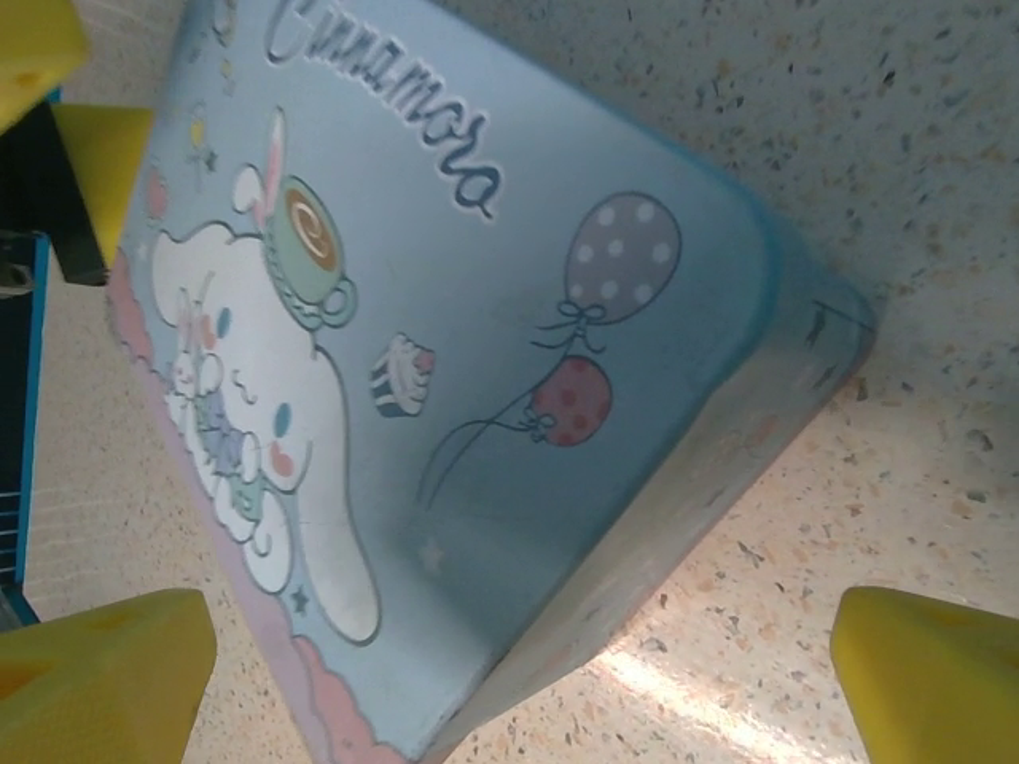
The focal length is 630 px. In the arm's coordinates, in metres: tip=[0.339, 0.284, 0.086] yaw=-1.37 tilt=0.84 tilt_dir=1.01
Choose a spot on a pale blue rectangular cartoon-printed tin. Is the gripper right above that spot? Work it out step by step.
Pale blue rectangular cartoon-printed tin: pixel (472, 346)
Where the gripper would land: (521, 619)
Offset right in the image ≈ -0.005 m
Offset up in the image ≈ 0.041 m
Image right, in the arm's axes = (cos(yaw), sin(yaw)) = (cos(-1.37), sin(-1.37)) = (0.199, -0.980)
Image up, in the arm's axes = (-sin(yaw), cos(yaw)) = (0.980, 0.199)
Move = offset right × image right + offset up × image up = -0.005 × (0.199, -0.980) + 0.041 × (0.980, 0.199) = (0.039, 0.013) m
Target = tip + move = (0.339, 0.284) + (0.039, 0.013) = (0.378, 0.297) m
Distance to move = √(0.039² + 0.013²) = 0.041 m
Lined up (within 0.02 m)? 0.041 ≥ 0.02, so no
